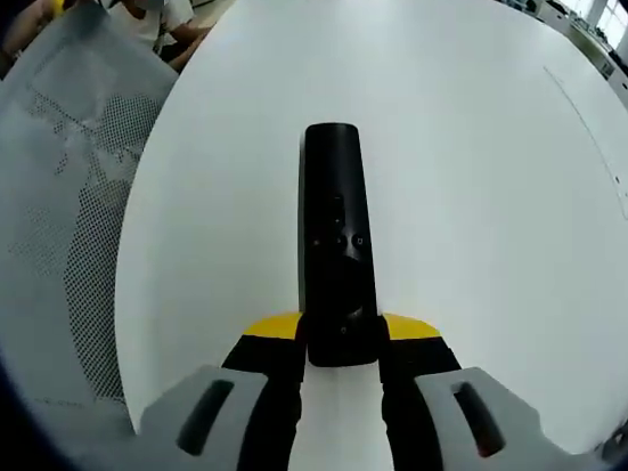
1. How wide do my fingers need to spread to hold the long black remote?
1.4 inches
